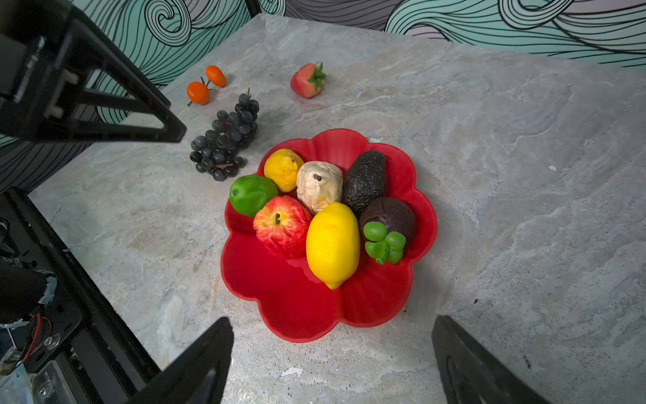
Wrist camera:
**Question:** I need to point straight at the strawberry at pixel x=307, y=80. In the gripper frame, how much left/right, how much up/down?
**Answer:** Left by 4.6 cm, then up by 8.4 cm.

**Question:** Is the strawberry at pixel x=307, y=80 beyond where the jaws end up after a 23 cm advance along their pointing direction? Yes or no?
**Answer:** Yes.

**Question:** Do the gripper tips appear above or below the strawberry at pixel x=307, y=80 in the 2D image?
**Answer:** Below.

